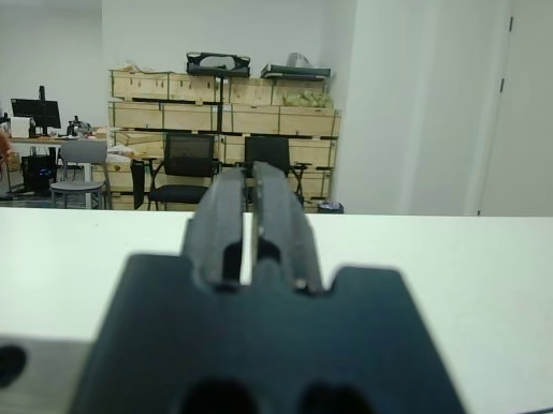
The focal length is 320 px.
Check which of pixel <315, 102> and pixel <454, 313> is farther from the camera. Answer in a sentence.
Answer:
Comparing how far pixel <315, 102> and pixel <454, 313> are from the camera, the farther is pixel <315, 102>.
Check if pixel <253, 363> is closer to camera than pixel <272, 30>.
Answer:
Yes
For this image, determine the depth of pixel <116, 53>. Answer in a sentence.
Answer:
The estimated depth of pixel <116, 53> from the camera is 285 centimeters.
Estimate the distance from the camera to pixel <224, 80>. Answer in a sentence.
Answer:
From the look of it, pixel <224, 80> is 288 centimeters from the camera.
